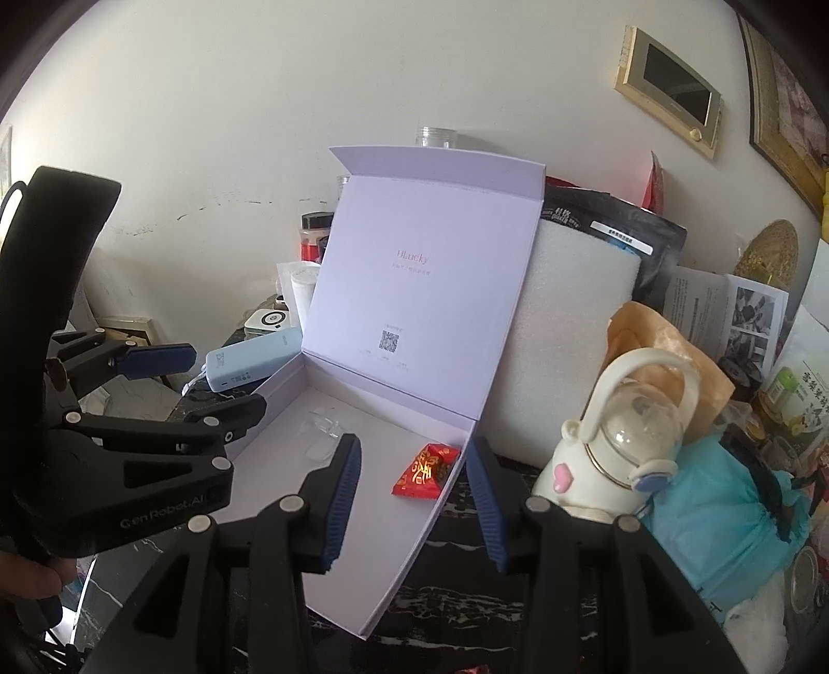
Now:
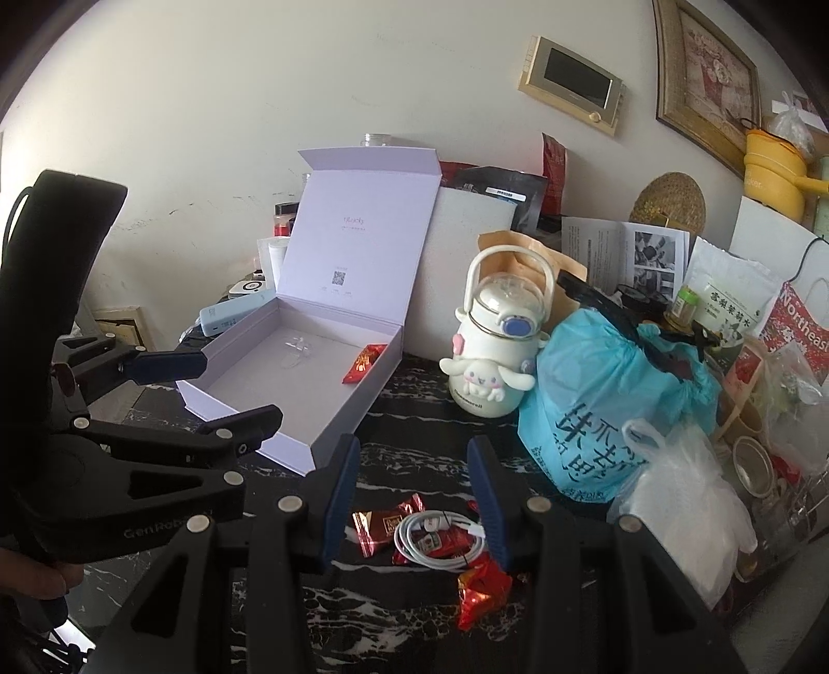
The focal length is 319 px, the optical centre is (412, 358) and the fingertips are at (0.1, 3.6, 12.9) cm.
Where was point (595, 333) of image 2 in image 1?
[734, 494]
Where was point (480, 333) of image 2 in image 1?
[595, 473]
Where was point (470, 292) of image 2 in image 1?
[597, 419]
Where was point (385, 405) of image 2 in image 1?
[449, 529]
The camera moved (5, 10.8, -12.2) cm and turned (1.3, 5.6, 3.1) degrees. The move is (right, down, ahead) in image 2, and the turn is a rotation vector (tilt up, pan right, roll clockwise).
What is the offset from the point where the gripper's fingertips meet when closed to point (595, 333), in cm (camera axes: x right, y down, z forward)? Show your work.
In image 1: (734, 494)
Lens distortion: too large to triangulate
Depth: about 25.7 cm
Right of the camera: about 16.7 cm
Down from the camera: about -2.3 cm
Offset = (right, down, depth) - fingertips = (16.7, -2.3, 25.7) - (0.1, 3.6, 12.9) = (16.6, -5.9, 12.8) cm
Would the fingertips close on that exact spot? no
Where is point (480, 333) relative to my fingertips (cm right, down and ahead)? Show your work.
In image 1: (595, 473)
Lens distortion: too large to triangulate
Depth: about 32.1 cm
Right of the camera = (x - centre x) * depth / focal length = (480 - 412) * 32.1 / 319 = 6.8 cm
Down from the camera = (y - centre y) * depth / focal length = (333 - 358) * 32.1 / 319 = -2.5 cm
Offset = (right, down, depth) - fingertips = (6.8, -2.5, 32.1) - (0.1, 3.6, 12.9) = (6.7, -6.1, 19.2) cm
Would the fingertips close on that exact spot? no
